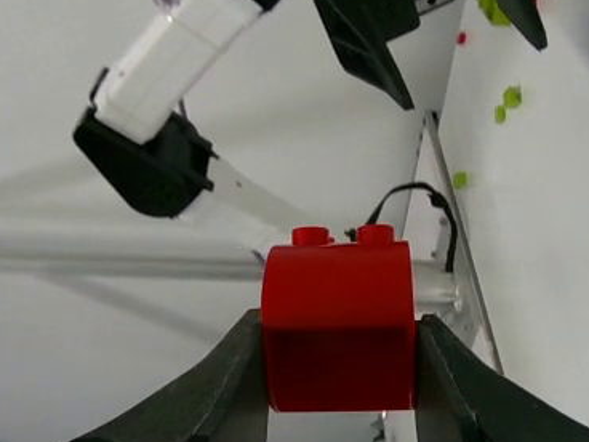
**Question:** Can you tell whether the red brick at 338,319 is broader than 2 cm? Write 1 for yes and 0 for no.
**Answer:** 1

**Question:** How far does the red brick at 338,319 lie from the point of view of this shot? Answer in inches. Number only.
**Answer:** 5.2

